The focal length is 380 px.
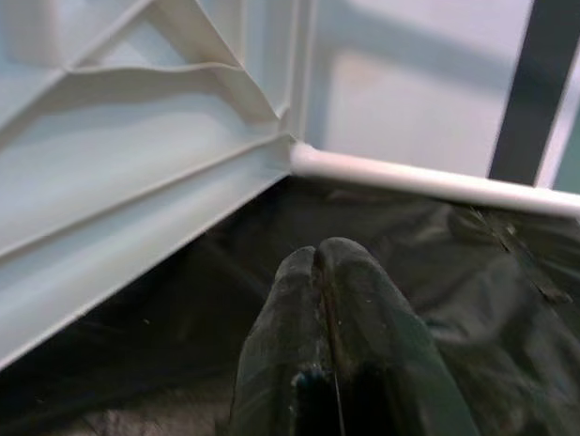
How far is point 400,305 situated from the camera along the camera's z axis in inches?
2.52

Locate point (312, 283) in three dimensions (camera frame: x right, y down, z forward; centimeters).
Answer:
(0.4, 1.3, 7.5)

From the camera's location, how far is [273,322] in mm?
65

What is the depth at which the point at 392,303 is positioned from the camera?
0.210ft

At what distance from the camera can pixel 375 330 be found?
0.061m

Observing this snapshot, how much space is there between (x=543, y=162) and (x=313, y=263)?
67.1 centimetres

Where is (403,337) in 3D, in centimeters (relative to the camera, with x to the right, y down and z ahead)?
(1.8, 1.9, 5.9)

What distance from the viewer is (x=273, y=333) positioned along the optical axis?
0.063 meters

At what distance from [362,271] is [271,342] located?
0.069ft

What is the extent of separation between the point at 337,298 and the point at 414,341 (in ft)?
0.051

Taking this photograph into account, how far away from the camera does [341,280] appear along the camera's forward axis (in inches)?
2.80

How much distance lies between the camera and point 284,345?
0.202 ft

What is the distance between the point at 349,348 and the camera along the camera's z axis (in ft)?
0.201

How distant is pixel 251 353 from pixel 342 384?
1.6cm

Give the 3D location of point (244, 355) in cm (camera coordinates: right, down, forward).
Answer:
(-0.7, 2.2, 6.2)

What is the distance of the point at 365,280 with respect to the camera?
68 mm
